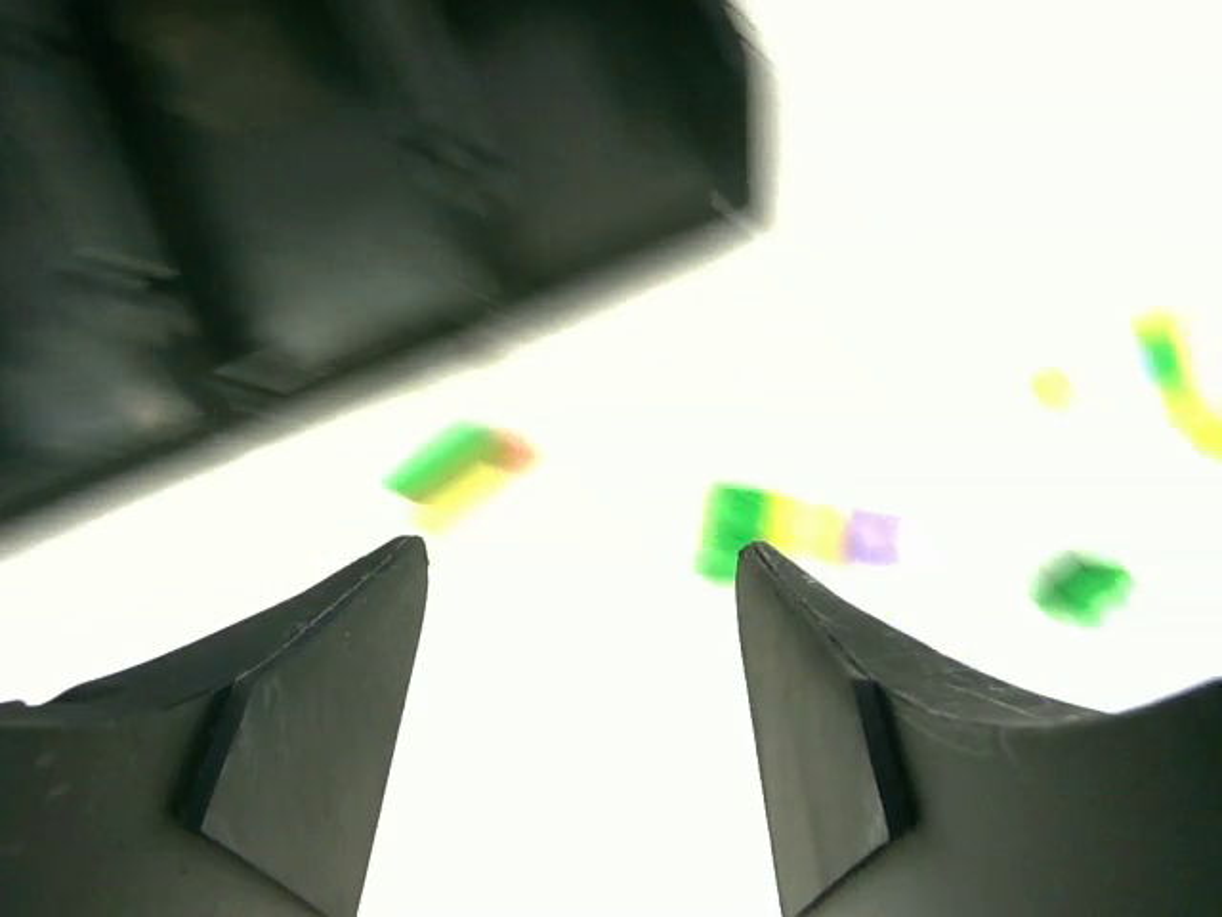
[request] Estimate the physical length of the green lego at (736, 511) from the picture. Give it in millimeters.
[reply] 41 millimeters.
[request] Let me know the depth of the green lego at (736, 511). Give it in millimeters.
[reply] 324 millimeters.
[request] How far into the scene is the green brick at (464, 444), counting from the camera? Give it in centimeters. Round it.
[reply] 31 centimeters.
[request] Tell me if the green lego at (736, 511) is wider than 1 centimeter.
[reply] Yep.
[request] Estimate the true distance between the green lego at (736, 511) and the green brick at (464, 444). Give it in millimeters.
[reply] 119 millimeters.
